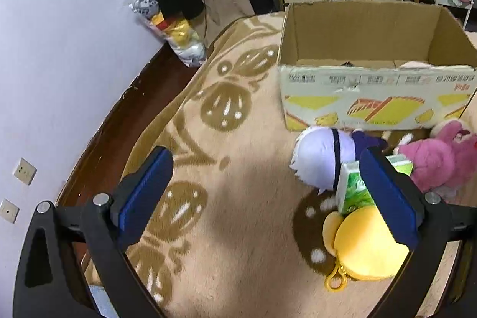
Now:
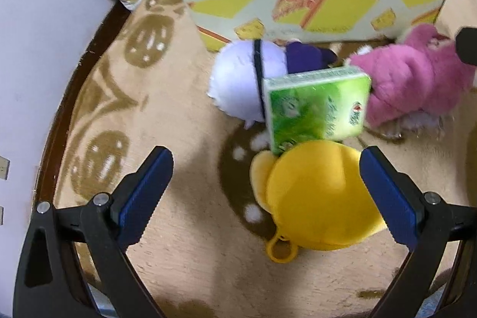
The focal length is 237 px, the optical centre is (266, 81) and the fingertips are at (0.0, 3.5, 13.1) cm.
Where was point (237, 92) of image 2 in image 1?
[318, 169]
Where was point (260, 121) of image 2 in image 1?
[330, 190]
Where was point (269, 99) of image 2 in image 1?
[347, 178]
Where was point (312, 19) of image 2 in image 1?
[374, 115]
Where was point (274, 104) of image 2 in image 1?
[351, 182]
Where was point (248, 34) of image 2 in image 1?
[324, 122]
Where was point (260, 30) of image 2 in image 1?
[335, 120]
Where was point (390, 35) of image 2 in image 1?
[427, 126]
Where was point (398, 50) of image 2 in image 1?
[432, 143]
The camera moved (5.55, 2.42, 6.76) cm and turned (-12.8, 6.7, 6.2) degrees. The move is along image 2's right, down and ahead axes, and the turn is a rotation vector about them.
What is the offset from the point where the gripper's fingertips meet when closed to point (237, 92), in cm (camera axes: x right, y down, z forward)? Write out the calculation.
In image 1: (318, 169)
Lens distortion: too large to triangulate
Depth by eye ≈ 18.2 cm
Right of the camera = (x − centre x) × depth ÷ focal length = (237 − 266) × 18.2 ÷ 237 = -2.2 cm
Down from the camera = (y − centre y) × depth ÷ focal length = (92 − 81) × 18.2 ÷ 237 = 0.8 cm
From the fingertips = (right, down, depth) − fingertips = (-2.2, 0.8, 18.2) − (0.0, 3.5, 13.1) = (-2.2, -2.7, 5.1) cm
Between the fingers? no
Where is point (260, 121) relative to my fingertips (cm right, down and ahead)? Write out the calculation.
In image 1: (330, 190)
Lens distortion: too large to triangulate
Depth by eye ≈ 19.7 cm
Right of the camera = (x − centre x) × depth ÷ focal length = (260 − 266) × 19.7 ÷ 237 = -0.5 cm
Down from the camera = (y − centre y) × depth ÷ focal length = (121 − 81) × 19.7 ÷ 237 = 3.3 cm
From the fingertips = (right, down, depth) − fingertips = (-0.5, 3.3, 19.7) − (0.0, 3.5, 13.1) = (-0.5, -0.2, 6.6) cm
Between the fingers? no
